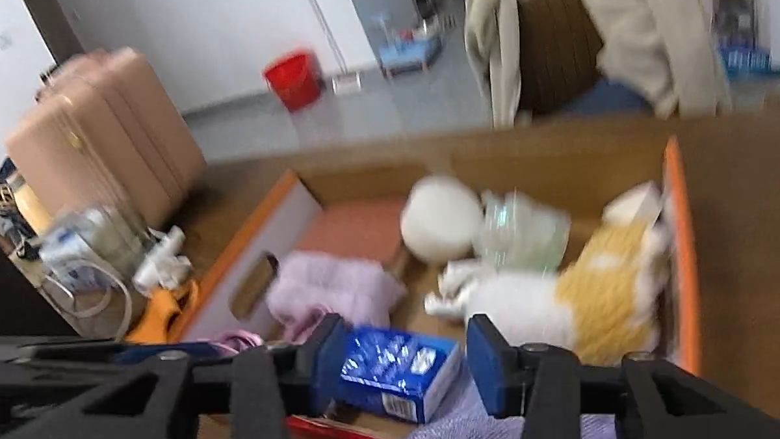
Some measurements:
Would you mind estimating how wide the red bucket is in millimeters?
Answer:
303mm.
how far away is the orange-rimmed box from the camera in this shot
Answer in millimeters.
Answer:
345mm.
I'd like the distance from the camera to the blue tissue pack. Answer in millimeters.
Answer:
264mm.
